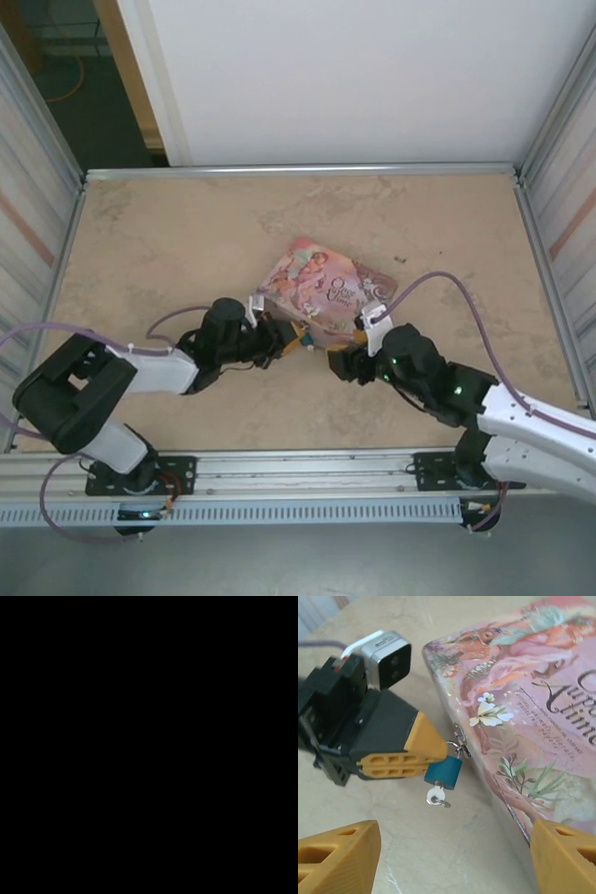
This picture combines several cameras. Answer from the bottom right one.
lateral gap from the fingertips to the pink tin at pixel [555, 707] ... right 76 millimeters
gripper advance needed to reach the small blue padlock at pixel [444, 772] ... 86 millimeters
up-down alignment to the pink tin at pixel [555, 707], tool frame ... up 16 millimeters
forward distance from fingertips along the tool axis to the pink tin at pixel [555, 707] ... 113 millimeters
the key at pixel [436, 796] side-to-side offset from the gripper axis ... left 16 millimeters
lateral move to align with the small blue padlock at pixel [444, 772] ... left 10 millimeters
